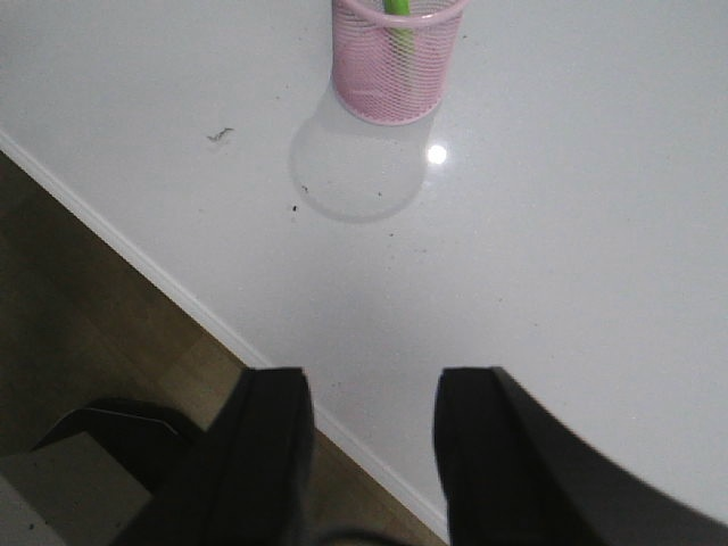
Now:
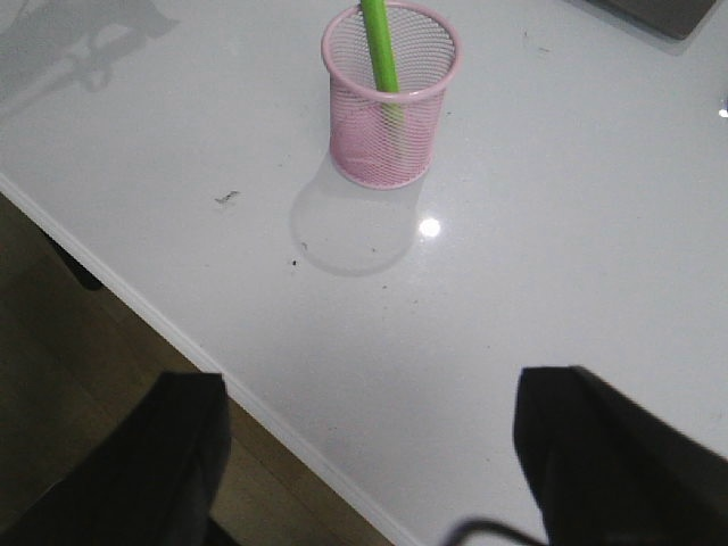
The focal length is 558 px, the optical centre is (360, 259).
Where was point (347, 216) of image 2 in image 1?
[351, 156]
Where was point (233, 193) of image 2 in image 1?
[227, 130]
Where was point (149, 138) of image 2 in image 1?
[133, 67]
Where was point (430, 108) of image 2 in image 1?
[445, 33]
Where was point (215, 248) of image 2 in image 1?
[209, 191]
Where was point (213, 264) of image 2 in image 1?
[207, 209]
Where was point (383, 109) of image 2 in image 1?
[392, 35]
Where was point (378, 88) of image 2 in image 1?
[386, 10]
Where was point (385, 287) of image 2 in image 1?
[391, 234]
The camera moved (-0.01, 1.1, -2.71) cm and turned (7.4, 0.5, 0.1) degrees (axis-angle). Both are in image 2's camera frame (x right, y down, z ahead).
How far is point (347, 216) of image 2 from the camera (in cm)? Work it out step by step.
Match in image 1: (351, 156)
Lens distortion: small
With the camera's turn undone = (351, 156) rotated by (-7.4, -0.5, -0.1) degrees = (346, 229)
Parallax in y = 229 − 216 = 13 px
Pixels from centre = 229 − 259 = -30 px
Depth = (focal length × move down − pixels from centre × move ahead) / parallax = (558 × 1.1 − (-30) × (-2.71)) / 13 = (613.8 − 81.3) / 13 = 532.5 / 13 = 41.0 cm
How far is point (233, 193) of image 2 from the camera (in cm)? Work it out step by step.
Match in image 1: (227, 130)
Lens distortion: small
With the camera's turn undone = (227, 130) rotated by (-7.4, -0.5, -0.1) degrees = (225, 204)
Parallax in y = 204 − 193 = 11 px
Pixels from centre = 204 − 259 = -55 px
Depth = (focal length × move down − pixels from centre × move ahead) / parallax = (558 × 1.1 − (-55) × (-2.71)) / 11 = (613.8 − 149.05) / 11 = 464.75 / 11 = 42.2 cm
